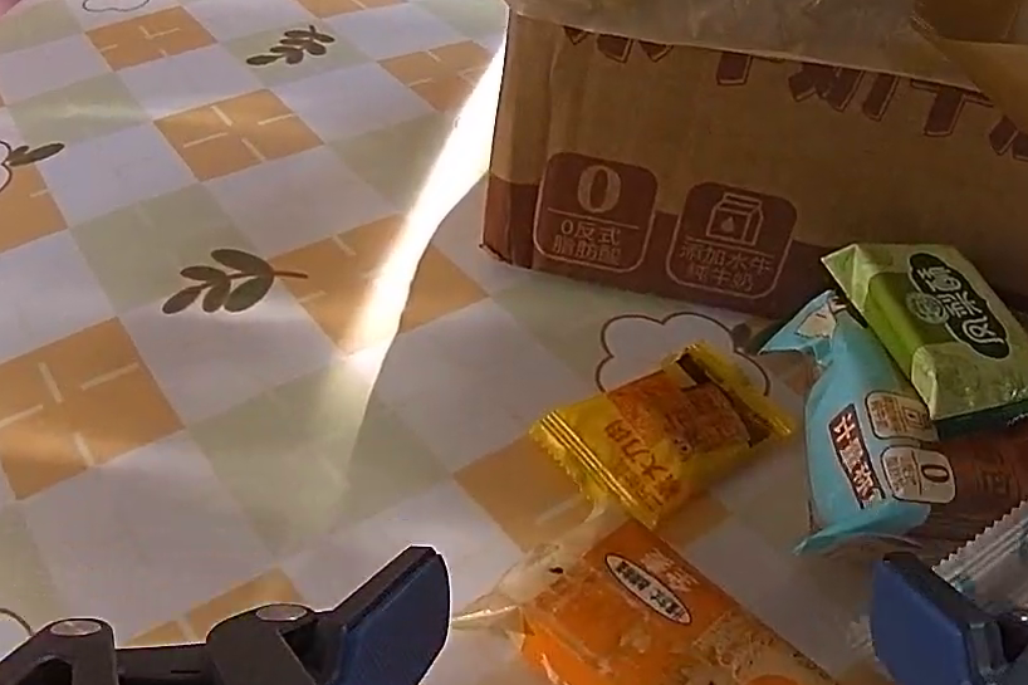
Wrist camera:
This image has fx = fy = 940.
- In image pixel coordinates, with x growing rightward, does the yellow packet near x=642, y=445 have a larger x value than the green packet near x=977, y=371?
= no
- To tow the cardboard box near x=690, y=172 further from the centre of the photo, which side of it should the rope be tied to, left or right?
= right
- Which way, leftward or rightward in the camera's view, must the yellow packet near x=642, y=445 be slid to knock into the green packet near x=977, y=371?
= rightward
